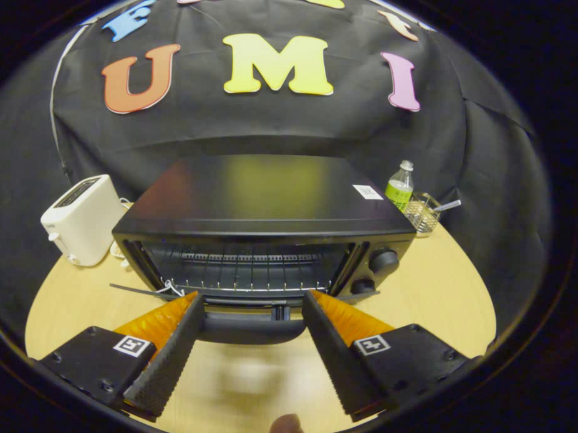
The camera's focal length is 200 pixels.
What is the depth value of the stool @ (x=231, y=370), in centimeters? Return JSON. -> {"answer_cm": null}
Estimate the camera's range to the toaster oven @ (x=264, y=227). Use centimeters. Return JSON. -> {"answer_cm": 18.1}
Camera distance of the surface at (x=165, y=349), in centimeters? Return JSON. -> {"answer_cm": 5.8}
